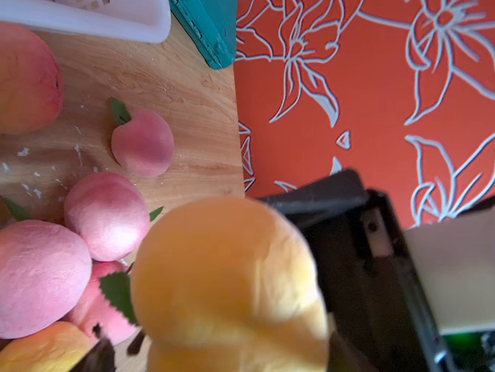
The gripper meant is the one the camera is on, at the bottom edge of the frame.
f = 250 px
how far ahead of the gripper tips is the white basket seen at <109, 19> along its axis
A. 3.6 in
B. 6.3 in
B. 6.3 in
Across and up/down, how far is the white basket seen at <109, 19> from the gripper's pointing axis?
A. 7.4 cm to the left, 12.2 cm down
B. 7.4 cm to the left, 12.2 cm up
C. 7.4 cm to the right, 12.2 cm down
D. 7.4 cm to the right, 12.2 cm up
B. 7.4 cm to the left, 12.2 cm up
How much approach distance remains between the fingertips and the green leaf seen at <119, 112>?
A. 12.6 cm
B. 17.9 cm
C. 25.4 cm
C. 25.4 cm
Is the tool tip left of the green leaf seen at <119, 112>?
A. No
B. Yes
A. No
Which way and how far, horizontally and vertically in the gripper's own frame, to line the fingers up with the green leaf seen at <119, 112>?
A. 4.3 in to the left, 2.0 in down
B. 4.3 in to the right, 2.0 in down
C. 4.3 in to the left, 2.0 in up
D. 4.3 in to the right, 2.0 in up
C. 4.3 in to the left, 2.0 in up
